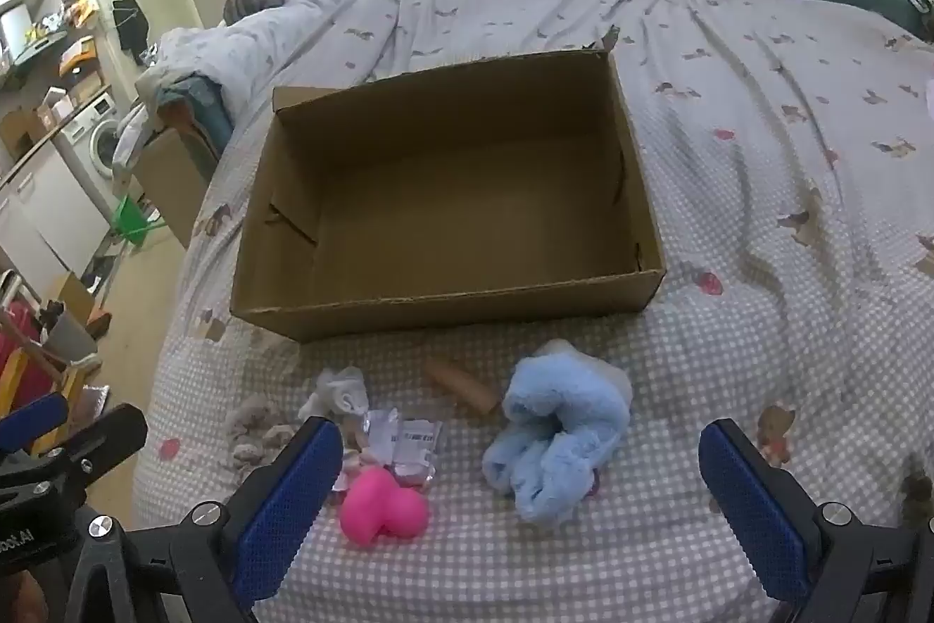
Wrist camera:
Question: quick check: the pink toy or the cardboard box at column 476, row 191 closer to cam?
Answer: pink toy

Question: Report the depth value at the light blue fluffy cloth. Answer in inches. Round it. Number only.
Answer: 8

